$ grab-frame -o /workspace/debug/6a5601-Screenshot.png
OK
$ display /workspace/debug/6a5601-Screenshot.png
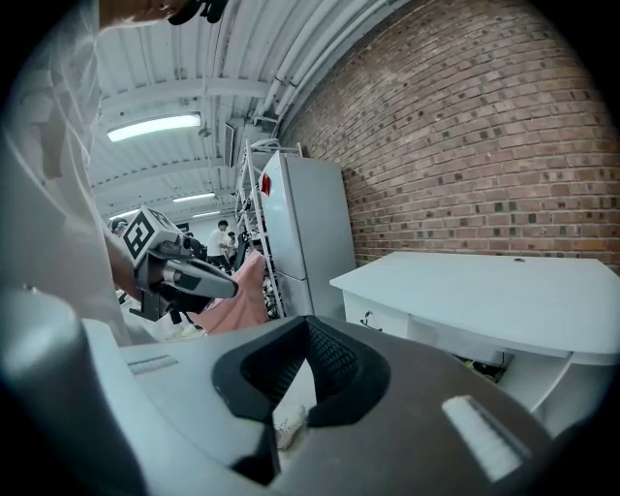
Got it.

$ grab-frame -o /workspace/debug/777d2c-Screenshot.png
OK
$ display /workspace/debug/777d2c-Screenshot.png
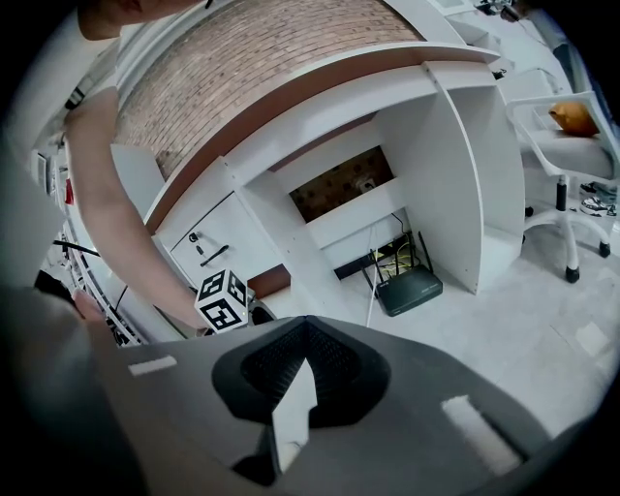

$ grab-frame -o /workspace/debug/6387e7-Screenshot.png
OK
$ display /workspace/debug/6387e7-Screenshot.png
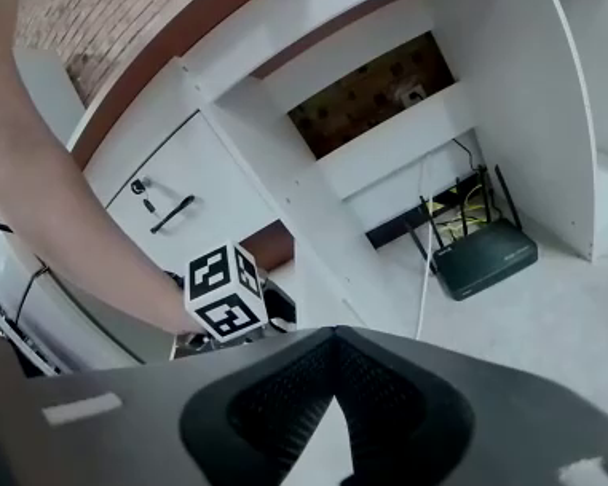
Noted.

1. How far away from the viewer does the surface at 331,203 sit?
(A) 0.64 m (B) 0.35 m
A
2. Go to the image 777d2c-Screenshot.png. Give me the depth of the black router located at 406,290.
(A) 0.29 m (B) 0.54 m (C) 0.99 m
B
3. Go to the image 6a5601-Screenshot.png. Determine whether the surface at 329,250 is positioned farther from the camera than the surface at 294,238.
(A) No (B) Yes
B
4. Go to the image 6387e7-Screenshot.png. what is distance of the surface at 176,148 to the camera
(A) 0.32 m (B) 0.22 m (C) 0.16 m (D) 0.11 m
A
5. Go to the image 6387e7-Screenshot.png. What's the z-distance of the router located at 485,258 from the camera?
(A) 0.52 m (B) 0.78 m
A
